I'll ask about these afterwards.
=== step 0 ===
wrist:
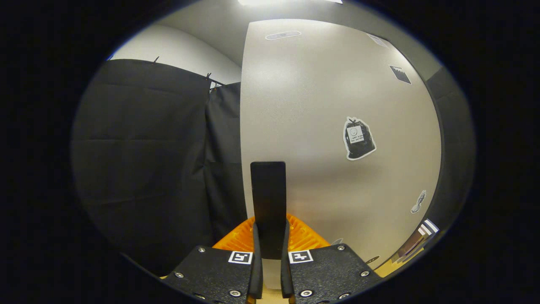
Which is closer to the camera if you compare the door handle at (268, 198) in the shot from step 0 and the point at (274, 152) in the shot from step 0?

door handle at (268, 198) in the shot from step 0

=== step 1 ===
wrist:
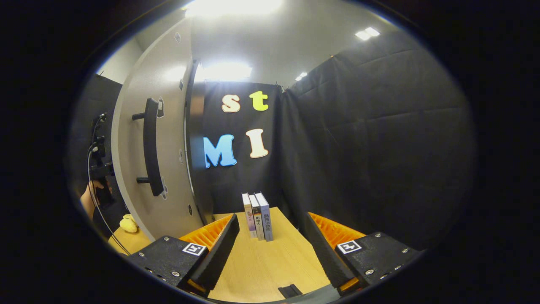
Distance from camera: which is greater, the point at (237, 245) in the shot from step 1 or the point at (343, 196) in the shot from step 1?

point at (343, 196) in the shot from step 1

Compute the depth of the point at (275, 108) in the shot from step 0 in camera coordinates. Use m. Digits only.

0.158

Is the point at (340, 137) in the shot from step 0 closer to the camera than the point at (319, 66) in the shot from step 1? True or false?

True

